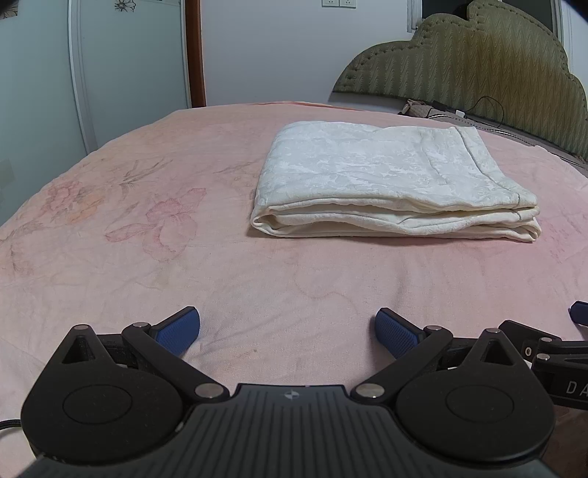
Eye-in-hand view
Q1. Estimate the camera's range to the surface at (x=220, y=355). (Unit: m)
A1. around 0.124 metres

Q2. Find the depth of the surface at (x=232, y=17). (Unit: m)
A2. around 1.027 metres

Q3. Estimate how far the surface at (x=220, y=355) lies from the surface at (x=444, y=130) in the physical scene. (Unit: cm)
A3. around 36.2 centimetres

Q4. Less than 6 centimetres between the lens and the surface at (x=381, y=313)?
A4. no

